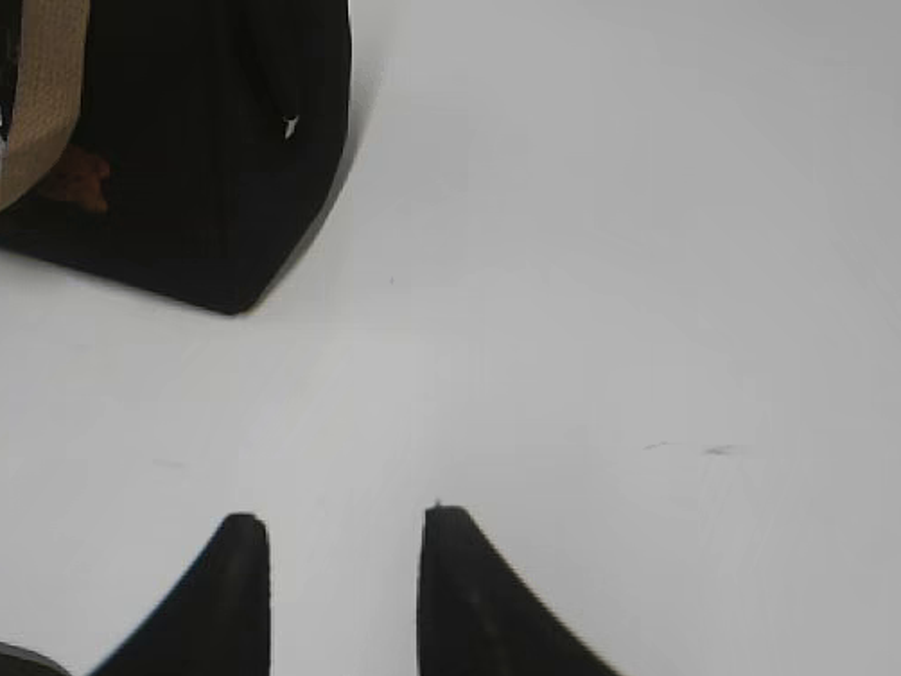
<question>How long is a straight line from the fingertips to the black bag at [191, 144]?</question>
<answer>272mm.</answer>
